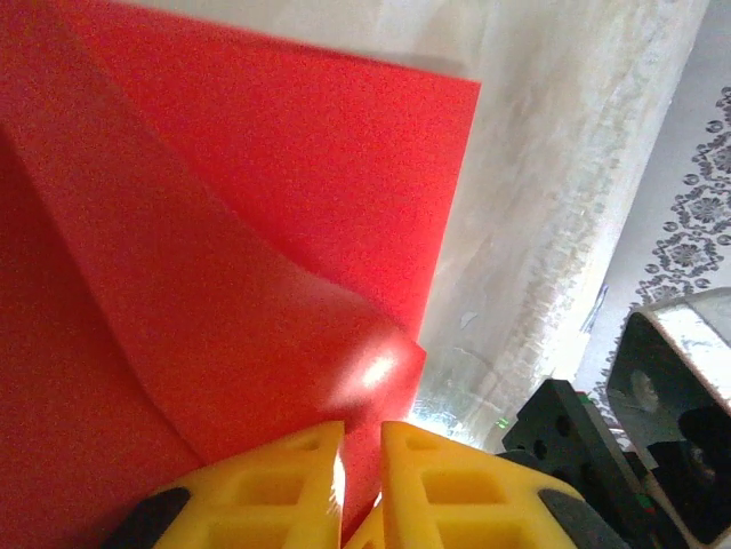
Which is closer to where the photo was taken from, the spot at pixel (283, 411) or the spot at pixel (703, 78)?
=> the spot at pixel (283, 411)
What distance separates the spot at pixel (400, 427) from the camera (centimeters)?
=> It's roughly 8.5cm from the lens.
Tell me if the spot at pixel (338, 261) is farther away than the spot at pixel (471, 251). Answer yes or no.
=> no
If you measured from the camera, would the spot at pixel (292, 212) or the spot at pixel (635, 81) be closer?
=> Should be the spot at pixel (292, 212).
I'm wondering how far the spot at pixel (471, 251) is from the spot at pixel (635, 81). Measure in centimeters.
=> That's roughly 19.8cm.
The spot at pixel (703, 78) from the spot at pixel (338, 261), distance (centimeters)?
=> About 57.9cm, straight-line.
